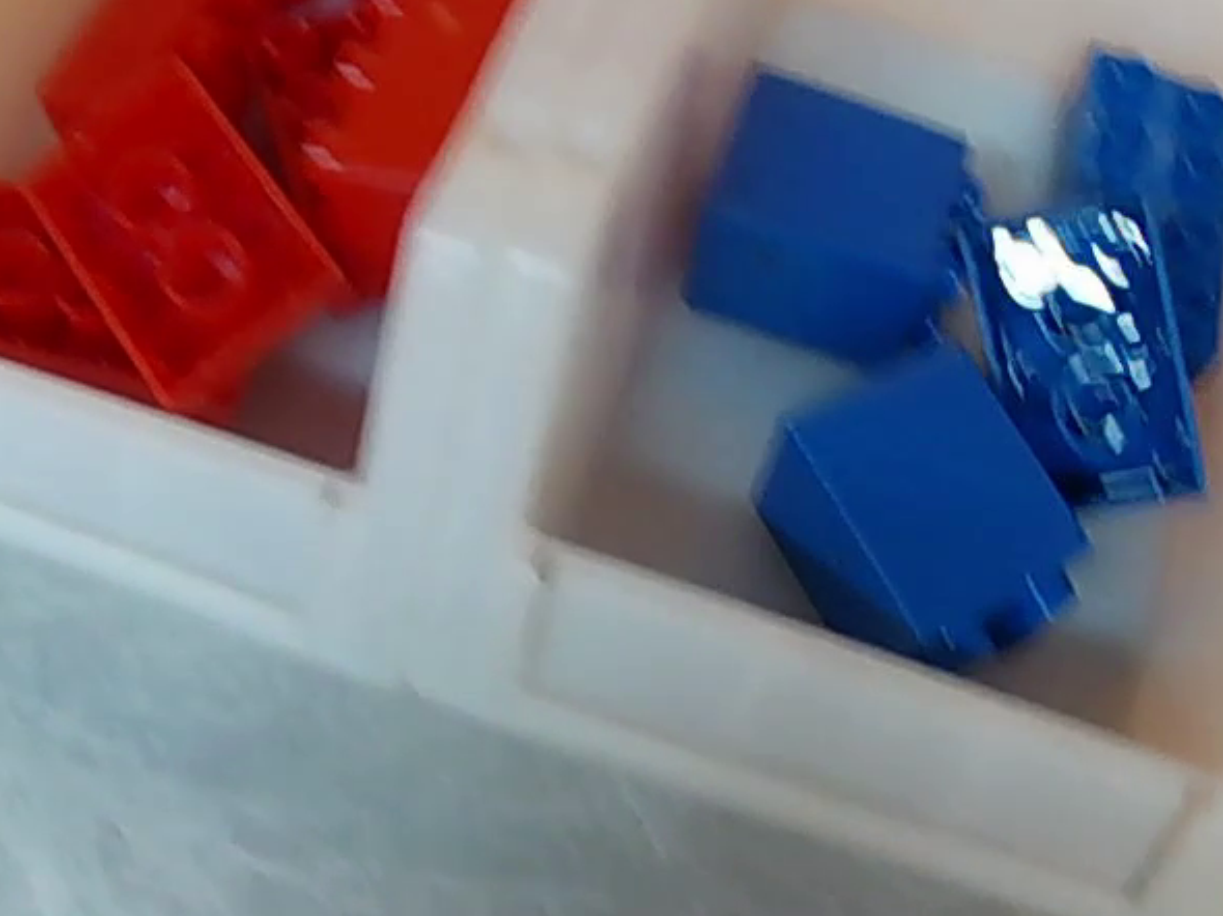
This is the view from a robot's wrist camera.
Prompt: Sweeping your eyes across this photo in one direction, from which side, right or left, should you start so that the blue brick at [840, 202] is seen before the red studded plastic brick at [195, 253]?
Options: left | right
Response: right

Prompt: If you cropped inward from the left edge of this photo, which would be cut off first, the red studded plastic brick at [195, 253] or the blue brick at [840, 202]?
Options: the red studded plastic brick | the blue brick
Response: the red studded plastic brick

